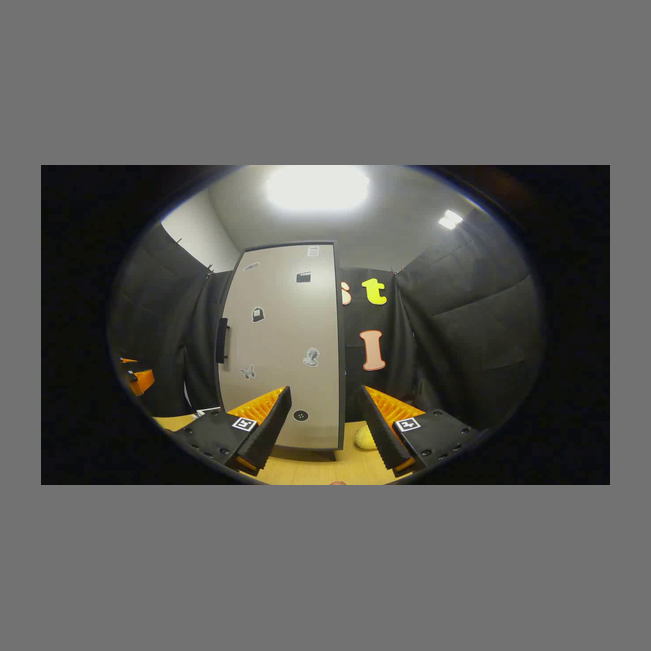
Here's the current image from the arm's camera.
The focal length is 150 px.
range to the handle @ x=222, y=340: 32.1 cm
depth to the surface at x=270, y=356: 34.5 cm
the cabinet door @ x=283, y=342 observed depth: 35.4 cm
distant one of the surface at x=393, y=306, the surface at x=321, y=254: the surface at x=393, y=306
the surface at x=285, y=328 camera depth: 36.4 cm
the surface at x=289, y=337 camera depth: 35.8 cm
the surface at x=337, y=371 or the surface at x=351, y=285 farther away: the surface at x=351, y=285
